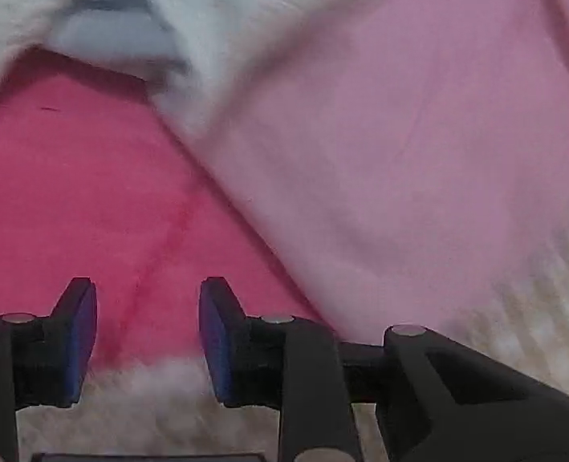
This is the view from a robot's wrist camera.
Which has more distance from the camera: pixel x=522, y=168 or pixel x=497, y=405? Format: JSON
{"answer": "pixel x=522, y=168"}
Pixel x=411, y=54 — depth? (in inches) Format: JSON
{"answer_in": 7.6}
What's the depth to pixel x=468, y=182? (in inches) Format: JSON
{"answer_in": 7.5}
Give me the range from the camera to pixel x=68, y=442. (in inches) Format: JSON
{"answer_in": 6.9}
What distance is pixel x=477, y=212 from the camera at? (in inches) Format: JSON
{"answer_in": 7.3}
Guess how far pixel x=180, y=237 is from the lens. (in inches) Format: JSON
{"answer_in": 8.8}
